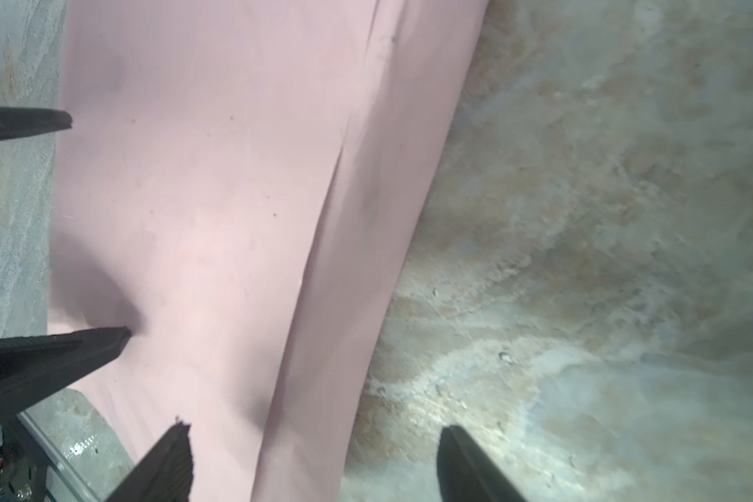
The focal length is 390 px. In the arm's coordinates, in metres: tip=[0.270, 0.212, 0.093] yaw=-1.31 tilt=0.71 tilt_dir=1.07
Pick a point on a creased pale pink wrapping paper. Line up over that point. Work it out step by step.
Creased pale pink wrapping paper: pixel (273, 22)
Where the gripper would land: (425, 355)
Gap right in the image ≈ -0.014 m
Gap up in the image ≈ 0.101 m
Image right, in the arm's axes = (cos(yaw), sin(yaw)) = (cos(-1.31), sin(-1.31)) = (0.258, -0.966)
Image up, in the arm's axes = (-sin(yaw), cos(yaw)) = (0.966, 0.258)
Move = gap right × image right + gap up × image up = -0.014 × (0.258, -0.966) + 0.101 × (0.966, 0.258) = (0.094, 0.040) m
Goal = tip + move = (0.270, 0.212) + (0.094, 0.040) = (0.364, 0.252) m
Distance to move = √(0.094² + 0.040²) = 0.102 m
Lined up before moving (within 0.02 m)? 0.102 ≥ 0.02, so no
